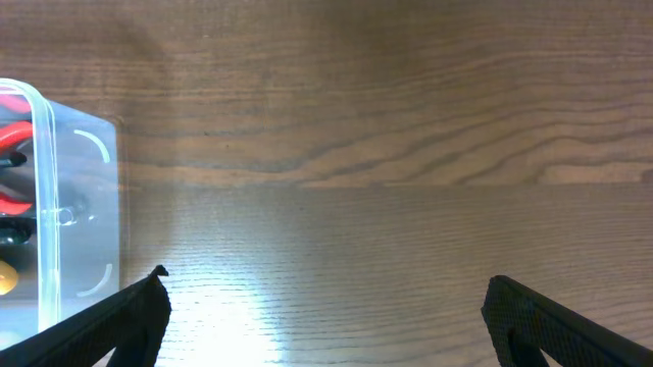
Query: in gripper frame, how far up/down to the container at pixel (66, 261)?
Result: 11.3 centimetres down
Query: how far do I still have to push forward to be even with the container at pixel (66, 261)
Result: about 16.1 centimetres
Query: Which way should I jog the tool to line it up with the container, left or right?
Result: left
